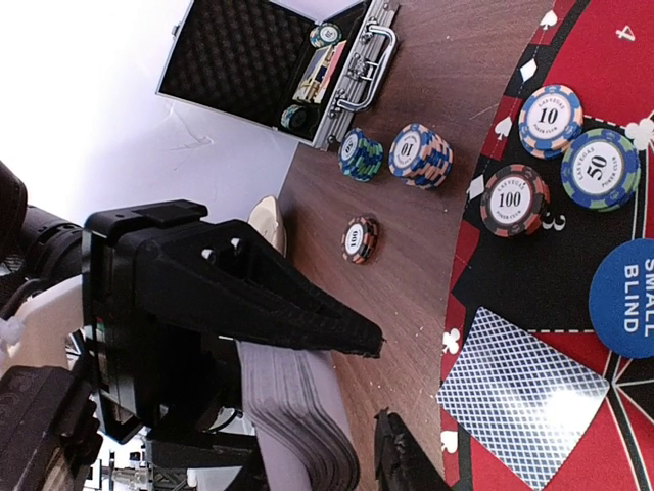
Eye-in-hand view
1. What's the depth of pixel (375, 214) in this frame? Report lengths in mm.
About 297mm from the camera.
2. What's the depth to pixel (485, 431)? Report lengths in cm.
14.9cm.
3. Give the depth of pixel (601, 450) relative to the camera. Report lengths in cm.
The depth is 9.6cm.
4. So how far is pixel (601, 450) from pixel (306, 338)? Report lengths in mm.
Straight line: 134mm.
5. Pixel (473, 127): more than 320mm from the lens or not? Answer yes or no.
No
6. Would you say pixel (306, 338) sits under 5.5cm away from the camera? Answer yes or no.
No
